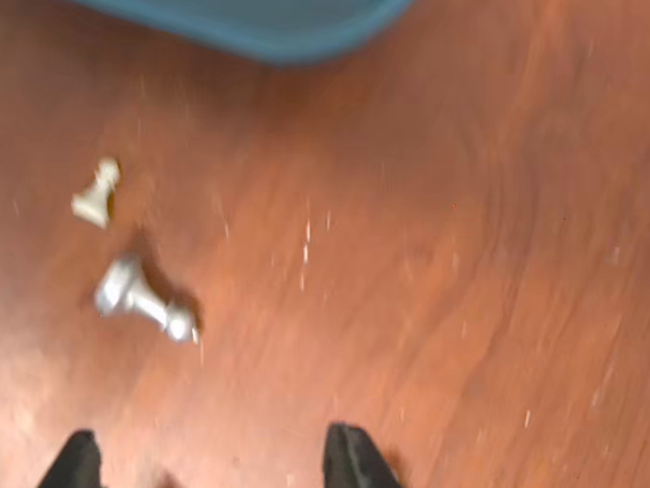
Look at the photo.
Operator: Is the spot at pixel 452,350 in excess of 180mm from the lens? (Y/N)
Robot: Y
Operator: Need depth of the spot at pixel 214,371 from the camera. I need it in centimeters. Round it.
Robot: Approximately 25cm
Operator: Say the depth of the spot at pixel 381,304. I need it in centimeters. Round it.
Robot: Approximately 25cm
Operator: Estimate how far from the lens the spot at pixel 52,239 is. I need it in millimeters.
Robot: Approximately 252mm
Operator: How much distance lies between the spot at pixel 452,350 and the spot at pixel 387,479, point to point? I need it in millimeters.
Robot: Approximately 164mm
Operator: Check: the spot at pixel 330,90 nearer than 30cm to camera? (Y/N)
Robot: Y
